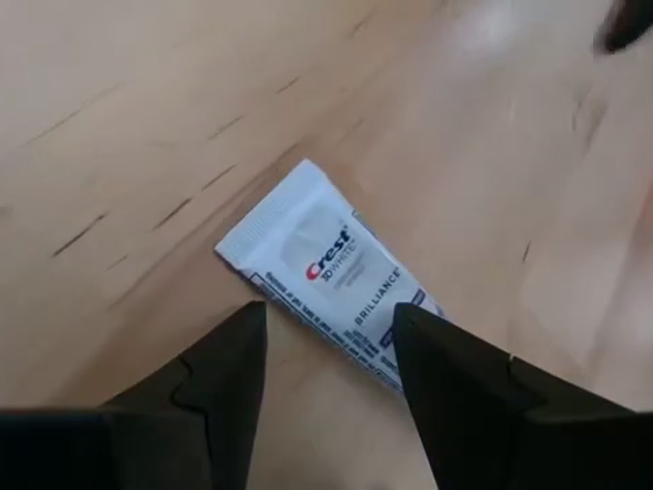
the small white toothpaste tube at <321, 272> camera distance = 11.0 centimetres
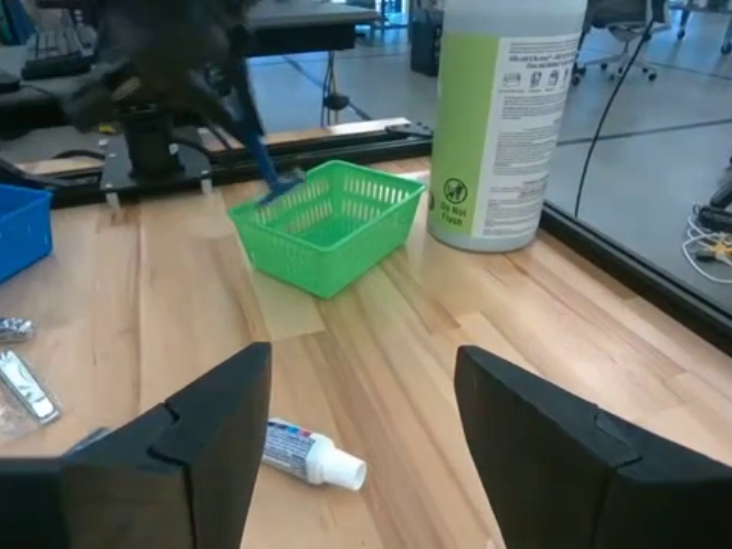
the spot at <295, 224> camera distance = 46.6 centimetres
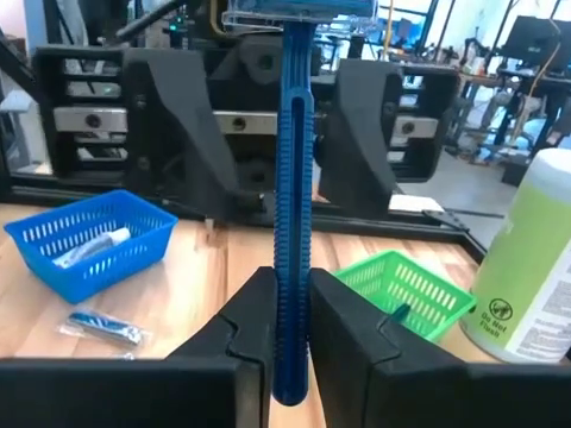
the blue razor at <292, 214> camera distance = 10.1 centimetres
